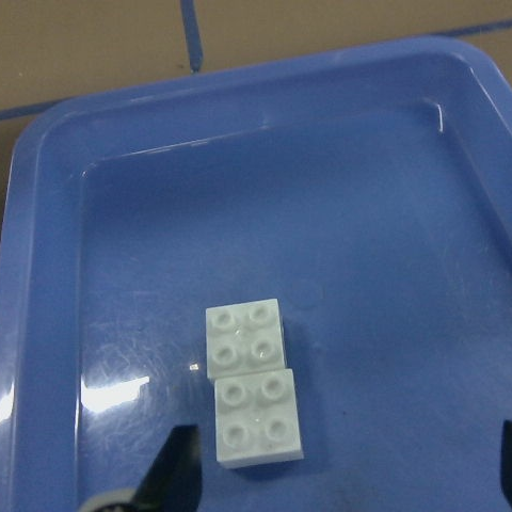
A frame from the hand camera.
Please estimate how far the white blocks @ (248,382) lies ahead of the gripper tips along its pointing axis.
[A] 1.1 cm
[B] 2.1 cm
[C] 4.0 cm
C
lateral delta fingertips to the white blocks @ (248,382)
[A] right by 3.7 cm
[B] left by 3.7 cm
B
